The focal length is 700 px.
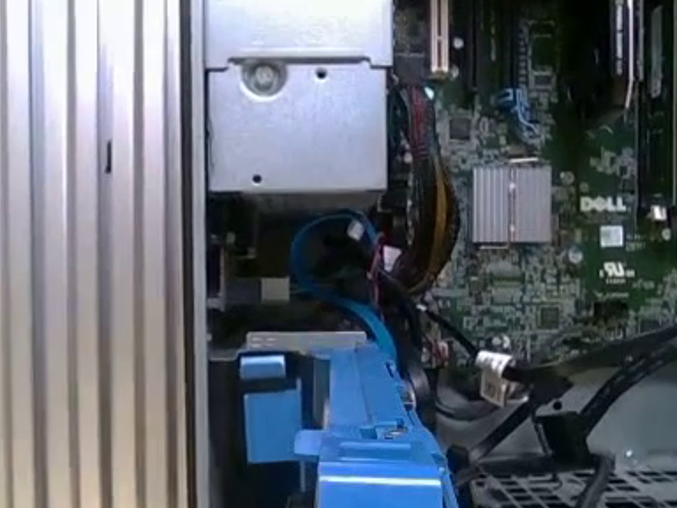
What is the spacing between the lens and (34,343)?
1.308 ft

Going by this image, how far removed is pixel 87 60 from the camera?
0.408m

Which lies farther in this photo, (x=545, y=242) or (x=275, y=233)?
(x=545, y=242)

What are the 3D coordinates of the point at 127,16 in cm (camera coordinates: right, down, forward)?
(-12.3, -13.8, 41.2)

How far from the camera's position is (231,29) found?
9.62 inches

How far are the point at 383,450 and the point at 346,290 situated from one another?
0.197 m

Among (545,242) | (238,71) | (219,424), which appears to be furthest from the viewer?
(545,242)

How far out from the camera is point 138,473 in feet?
1.308

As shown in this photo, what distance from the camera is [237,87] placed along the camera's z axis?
245 millimetres

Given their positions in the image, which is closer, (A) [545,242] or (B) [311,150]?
(B) [311,150]

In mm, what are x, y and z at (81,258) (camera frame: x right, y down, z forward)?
(-150, 3, 403)

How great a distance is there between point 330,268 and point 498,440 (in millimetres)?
142

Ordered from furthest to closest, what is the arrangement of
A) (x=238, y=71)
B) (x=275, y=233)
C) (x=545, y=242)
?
(x=545, y=242) → (x=275, y=233) → (x=238, y=71)

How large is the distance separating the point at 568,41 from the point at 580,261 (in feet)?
0.399

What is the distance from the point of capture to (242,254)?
291mm

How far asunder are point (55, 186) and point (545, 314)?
0.956ft

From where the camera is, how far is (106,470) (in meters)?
0.399

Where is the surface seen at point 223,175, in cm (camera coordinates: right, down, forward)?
(-4.0, -2.7, 24.4)

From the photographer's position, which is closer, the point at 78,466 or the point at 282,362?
the point at 282,362

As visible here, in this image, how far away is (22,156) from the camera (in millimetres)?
403

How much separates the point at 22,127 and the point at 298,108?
0.233 m

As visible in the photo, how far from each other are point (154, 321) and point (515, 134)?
0.761ft

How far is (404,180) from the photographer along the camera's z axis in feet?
1.266
